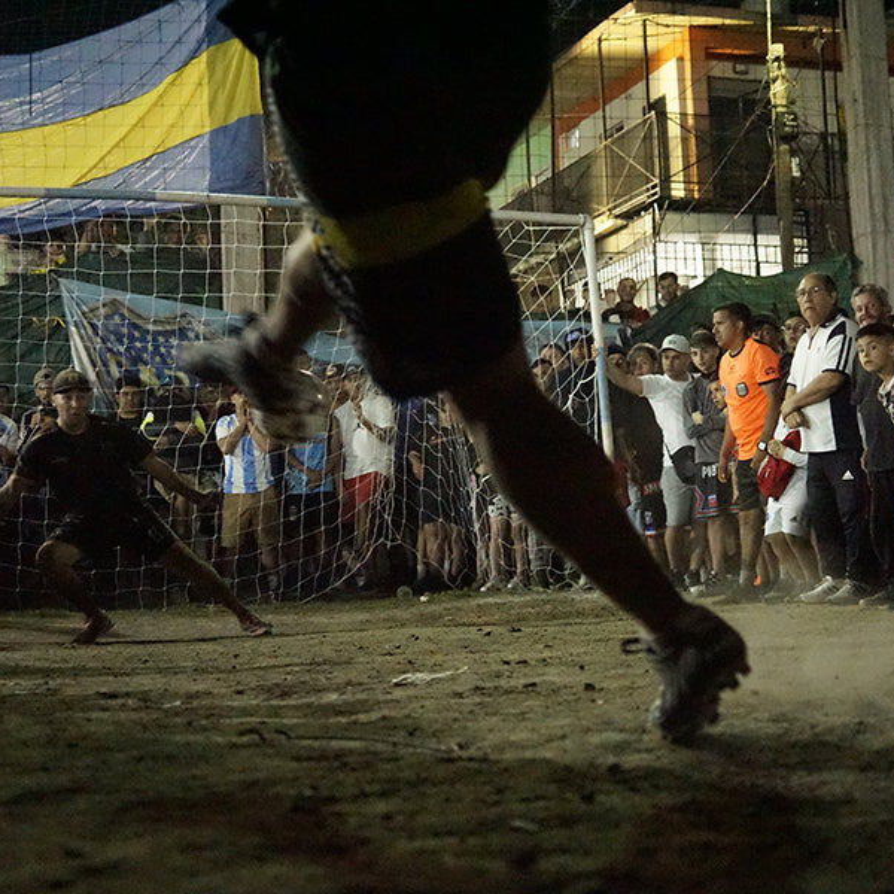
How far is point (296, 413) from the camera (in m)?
2.646
